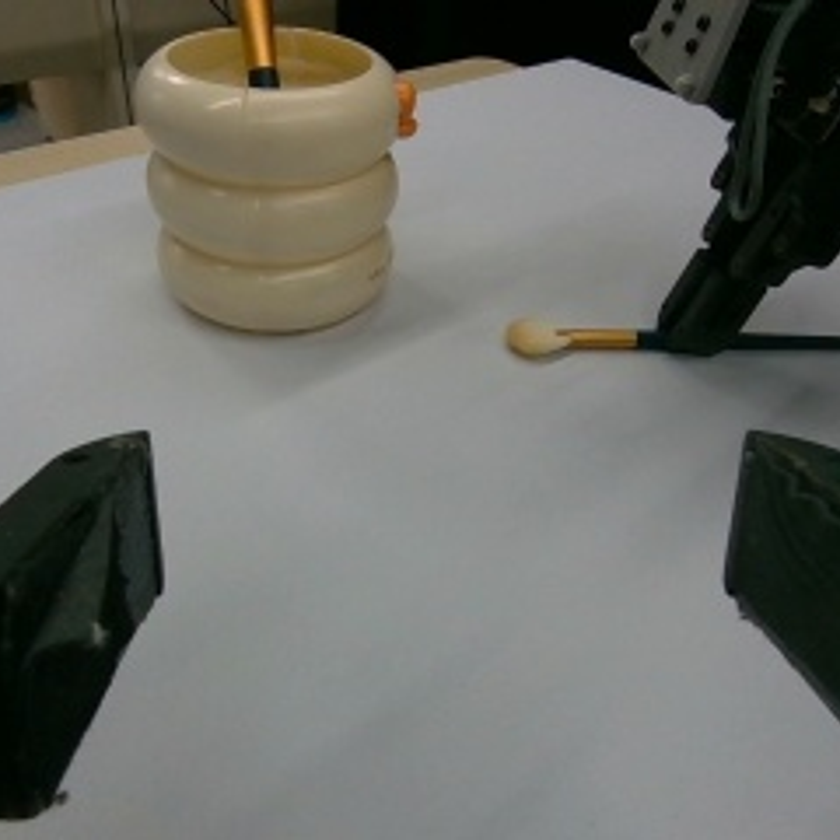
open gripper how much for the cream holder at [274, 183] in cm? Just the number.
9.7
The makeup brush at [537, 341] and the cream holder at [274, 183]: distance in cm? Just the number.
12.5
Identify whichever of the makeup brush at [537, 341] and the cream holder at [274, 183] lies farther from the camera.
makeup brush
